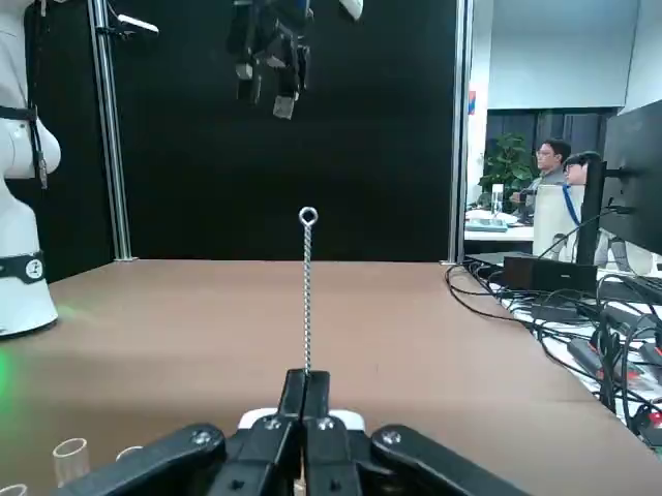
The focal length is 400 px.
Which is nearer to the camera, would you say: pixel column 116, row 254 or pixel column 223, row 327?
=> Pixel column 223, row 327
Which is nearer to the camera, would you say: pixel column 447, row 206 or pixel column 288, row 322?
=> Pixel column 288, row 322
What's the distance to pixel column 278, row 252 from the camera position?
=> 1.36 metres
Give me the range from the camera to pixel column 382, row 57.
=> 1.23 metres
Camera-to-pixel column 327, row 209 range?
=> 1.32 metres
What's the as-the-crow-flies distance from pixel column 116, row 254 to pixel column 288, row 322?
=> 0.88 metres
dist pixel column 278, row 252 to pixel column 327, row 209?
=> 0.22 metres
